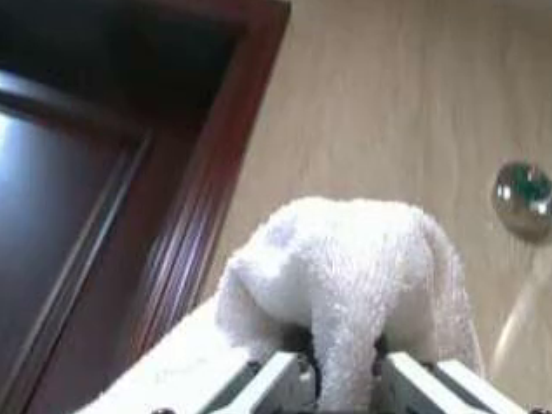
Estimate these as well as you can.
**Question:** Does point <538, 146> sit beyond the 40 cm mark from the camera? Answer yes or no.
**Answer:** yes

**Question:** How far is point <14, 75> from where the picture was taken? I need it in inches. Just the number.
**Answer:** 38.5

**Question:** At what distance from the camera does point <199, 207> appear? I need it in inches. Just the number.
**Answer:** 28.2

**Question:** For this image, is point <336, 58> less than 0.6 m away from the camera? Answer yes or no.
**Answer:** no

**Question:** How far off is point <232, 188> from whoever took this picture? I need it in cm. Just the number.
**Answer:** 74.2

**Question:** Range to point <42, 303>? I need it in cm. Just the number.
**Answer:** 74.5

